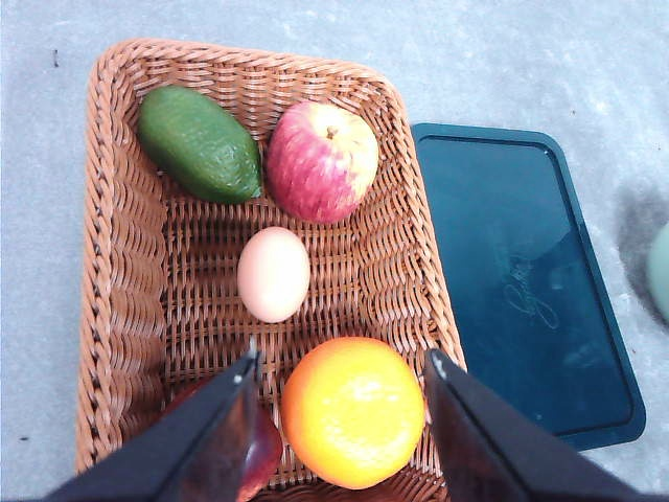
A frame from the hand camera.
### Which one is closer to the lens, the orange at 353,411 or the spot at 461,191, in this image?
the orange at 353,411

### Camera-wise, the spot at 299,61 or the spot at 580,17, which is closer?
the spot at 299,61

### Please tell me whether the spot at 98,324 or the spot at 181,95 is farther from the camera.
the spot at 181,95

